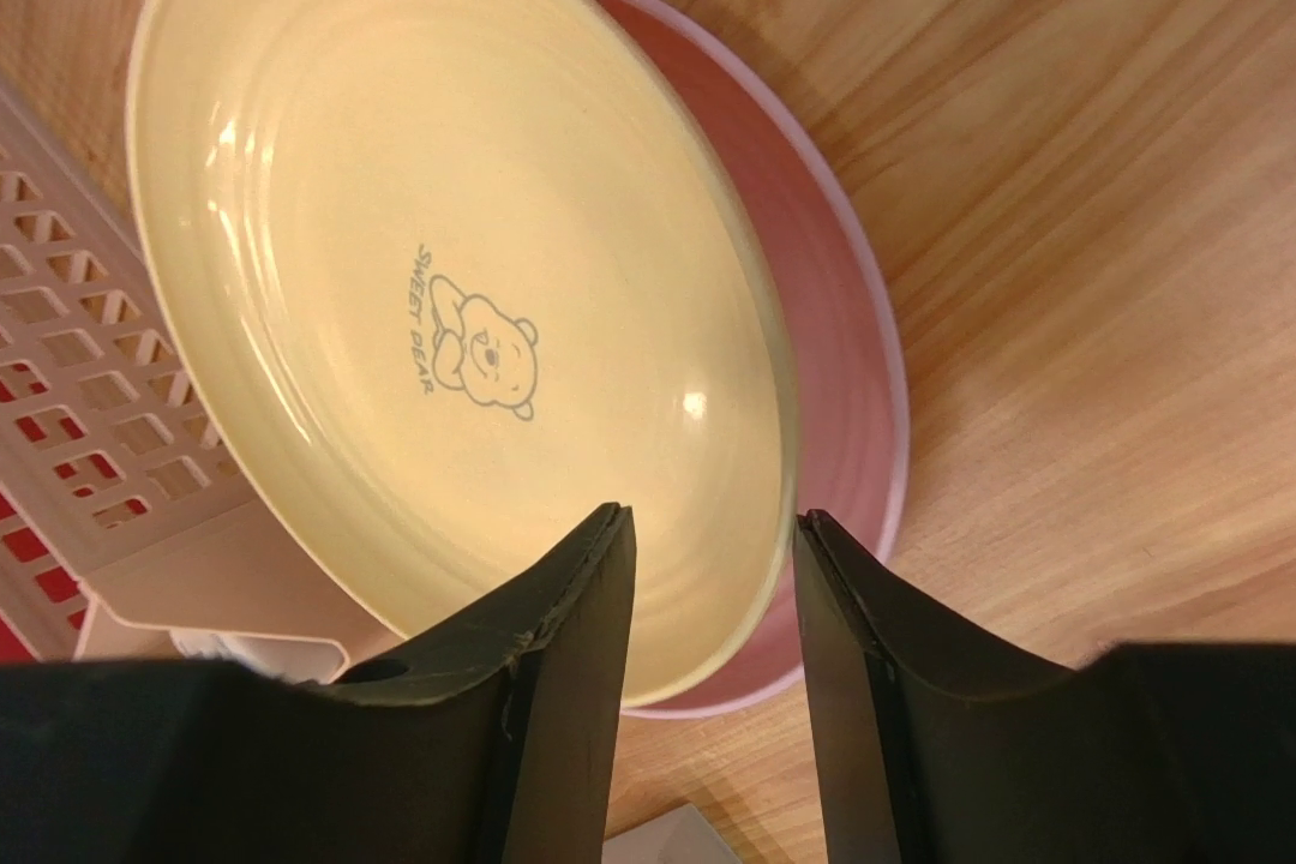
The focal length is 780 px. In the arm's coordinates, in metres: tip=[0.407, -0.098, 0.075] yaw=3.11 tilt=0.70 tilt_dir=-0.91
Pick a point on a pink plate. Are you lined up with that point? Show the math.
Pink plate: at (841, 325)
Spot straight below the gripper: (803, 436)
Offset right in the picture ≈ 0.008 m
Offset up in the picture ≈ 0.028 m
Picture right, in the arm's axes = (cos(yaw), sin(yaw)) = (cos(3.11), sin(3.11)) = (-1.000, 0.032)
Picture up, in the arm's axes = (-sin(yaw), cos(yaw)) = (-0.032, -1.000)
Move = offset right × picture right + offset up × picture up = 0.008 × (-1.000, 0.032) + 0.028 × (-0.032, -1.000) = (-0.009, -0.028) m
Target = tip + move = (0.407, -0.098) + (-0.009, -0.028) = (0.398, -0.126) m
Distance to move = √((-0.009)² + (-0.028)²) = 0.029 m
Lined up (within 0.02 m)? 0.029 ≥ 0.02, so no
